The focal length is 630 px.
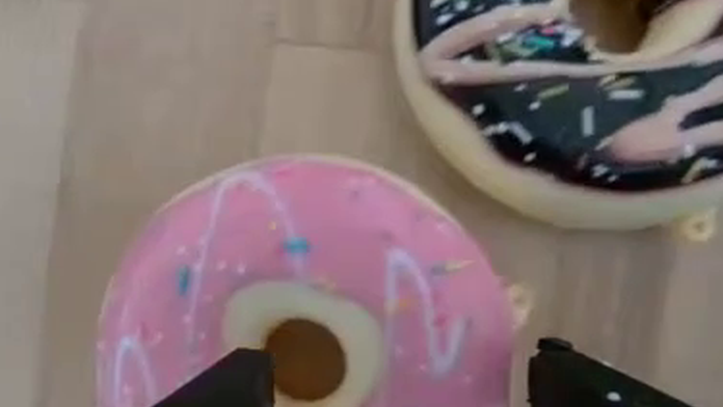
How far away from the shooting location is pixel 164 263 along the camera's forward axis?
10.9cm

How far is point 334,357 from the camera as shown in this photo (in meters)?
0.112

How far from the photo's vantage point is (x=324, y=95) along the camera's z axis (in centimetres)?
13.6

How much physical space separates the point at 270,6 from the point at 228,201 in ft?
0.169

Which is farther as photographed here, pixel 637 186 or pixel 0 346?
pixel 0 346

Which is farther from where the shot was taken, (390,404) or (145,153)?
(145,153)

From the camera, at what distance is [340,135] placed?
5.35 inches

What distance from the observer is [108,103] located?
0.139 metres

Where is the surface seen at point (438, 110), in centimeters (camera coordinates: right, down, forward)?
(1.3, -1.6, 11.3)

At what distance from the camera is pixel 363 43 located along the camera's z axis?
13.7cm

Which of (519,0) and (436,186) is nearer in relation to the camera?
(519,0)

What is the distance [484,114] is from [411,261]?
1.10 inches

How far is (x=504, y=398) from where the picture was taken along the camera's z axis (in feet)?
0.354

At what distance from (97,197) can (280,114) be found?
0.045m

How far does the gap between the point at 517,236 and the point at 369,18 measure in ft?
0.184

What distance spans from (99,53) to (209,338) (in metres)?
0.073

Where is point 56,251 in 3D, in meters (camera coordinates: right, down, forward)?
(-0.069, 0.011, 0.138)

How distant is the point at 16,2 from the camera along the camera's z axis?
0.464 feet

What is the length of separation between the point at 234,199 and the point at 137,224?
0.040 metres

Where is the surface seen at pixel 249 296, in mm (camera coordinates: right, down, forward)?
(-20, 16, 107)

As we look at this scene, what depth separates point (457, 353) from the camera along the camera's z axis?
0.105 m
